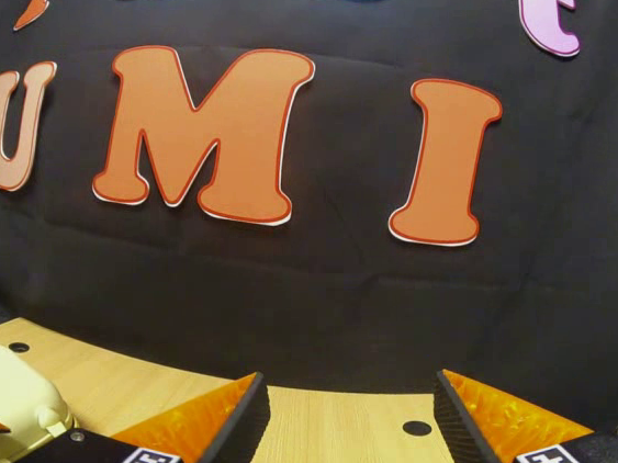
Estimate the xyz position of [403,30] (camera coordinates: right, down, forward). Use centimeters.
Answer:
(14.9, -38.0, 48.5)

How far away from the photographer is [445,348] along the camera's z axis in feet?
1.96

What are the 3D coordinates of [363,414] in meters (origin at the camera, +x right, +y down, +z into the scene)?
(0.093, 0.387, 0.573)

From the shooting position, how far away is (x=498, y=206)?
1.766ft

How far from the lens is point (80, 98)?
0.52 m

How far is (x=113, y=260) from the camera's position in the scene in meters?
0.58

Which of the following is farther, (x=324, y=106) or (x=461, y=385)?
(x=324, y=106)

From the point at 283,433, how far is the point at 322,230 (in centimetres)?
39.2

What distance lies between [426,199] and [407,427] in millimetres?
460

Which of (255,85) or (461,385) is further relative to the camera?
(255,85)

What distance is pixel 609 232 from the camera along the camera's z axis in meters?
0.54

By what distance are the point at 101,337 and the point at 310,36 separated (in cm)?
77.1

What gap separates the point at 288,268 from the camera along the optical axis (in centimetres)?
56.4

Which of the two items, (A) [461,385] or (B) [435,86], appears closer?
(A) [461,385]

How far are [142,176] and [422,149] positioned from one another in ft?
1.50

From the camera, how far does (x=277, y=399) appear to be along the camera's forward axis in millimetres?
605

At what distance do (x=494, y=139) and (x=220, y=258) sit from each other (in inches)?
20.02

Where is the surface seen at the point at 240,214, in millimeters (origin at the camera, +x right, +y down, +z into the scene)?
(-105, -29, 540)

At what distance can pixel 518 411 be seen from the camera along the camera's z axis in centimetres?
9.2

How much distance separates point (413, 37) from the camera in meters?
0.49

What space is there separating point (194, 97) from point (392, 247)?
42.0 centimetres
